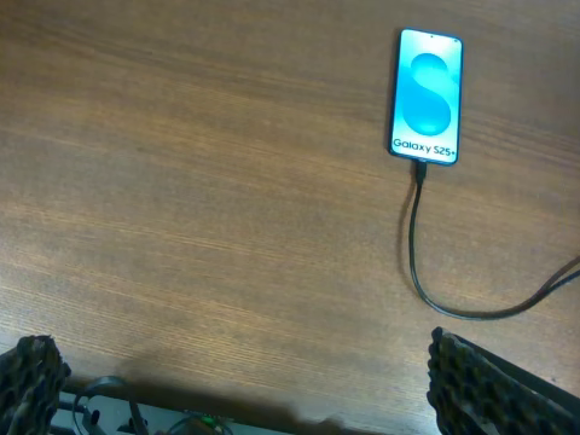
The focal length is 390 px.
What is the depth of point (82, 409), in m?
0.317
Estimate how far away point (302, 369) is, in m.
0.366
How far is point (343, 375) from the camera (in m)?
0.368
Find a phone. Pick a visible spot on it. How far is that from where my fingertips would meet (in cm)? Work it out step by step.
Where the fingertips would meet: at (245, 357), depth ≈ 9.5 cm
Phone: at (430, 59), depth ≈ 44.0 cm
Ahead = object depth - fingertip depth = 44.0 - 9.5 = 34.5 cm
Right of the fingertips ≈ 20.5 cm
Down from the fingertips ≈ -21.3 cm
Total distance = √(ahead² + right² + down²) = √(34.5² + 20.5² + (-21.3)²) = 45.4 cm
